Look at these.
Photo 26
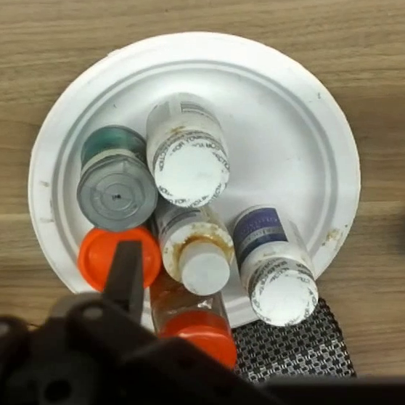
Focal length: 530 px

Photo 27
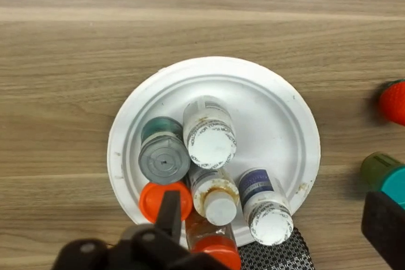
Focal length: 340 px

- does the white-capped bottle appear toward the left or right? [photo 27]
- right
